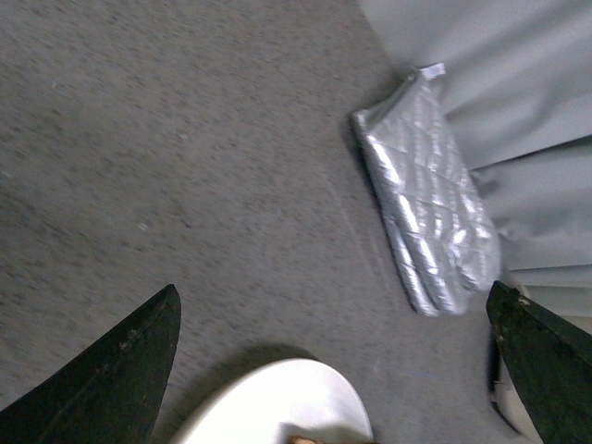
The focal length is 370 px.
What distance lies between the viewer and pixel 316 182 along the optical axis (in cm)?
29.6

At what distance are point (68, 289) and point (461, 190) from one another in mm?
385

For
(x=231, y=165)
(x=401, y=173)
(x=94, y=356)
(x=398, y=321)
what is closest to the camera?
(x=94, y=356)

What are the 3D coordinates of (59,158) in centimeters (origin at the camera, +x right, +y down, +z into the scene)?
(-10.7, -3.1, 16.6)

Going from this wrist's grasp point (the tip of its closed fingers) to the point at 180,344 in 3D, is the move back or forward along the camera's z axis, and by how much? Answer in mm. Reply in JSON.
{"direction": "forward", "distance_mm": 95}

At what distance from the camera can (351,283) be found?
0.314 metres

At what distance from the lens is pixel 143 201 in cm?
19.2

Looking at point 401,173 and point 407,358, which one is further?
point 407,358

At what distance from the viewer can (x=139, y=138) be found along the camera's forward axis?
194mm

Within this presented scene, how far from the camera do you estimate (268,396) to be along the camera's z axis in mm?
226

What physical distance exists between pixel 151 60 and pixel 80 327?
0.478ft

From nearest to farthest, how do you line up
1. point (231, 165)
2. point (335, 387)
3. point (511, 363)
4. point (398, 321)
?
1. point (511, 363)
2. point (231, 165)
3. point (335, 387)
4. point (398, 321)

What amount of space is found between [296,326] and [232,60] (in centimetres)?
18.8

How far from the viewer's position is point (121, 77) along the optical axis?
0.630 ft

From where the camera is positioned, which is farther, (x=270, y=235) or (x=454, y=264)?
(x=454, y=264)

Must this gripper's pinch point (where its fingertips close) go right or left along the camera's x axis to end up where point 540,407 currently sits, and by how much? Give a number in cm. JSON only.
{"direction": "right", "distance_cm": 4.5}

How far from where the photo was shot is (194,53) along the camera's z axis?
0.747 ft

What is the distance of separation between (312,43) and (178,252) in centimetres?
22.0

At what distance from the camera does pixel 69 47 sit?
6.93 inches

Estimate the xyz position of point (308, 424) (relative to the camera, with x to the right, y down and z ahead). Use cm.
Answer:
(0.9, 13.5, 25.3)

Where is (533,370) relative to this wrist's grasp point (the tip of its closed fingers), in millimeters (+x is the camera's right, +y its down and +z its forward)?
(44, 14, -18)

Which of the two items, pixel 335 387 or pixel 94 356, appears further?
pixel 335 387

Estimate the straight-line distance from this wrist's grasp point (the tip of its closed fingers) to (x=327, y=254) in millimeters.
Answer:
194

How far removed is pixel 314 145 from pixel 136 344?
246mm

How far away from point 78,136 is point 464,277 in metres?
0.379

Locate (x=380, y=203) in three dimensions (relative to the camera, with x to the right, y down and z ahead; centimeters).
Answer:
(7.9, -2.2, 34.6)

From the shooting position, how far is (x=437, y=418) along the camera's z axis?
1.306ft
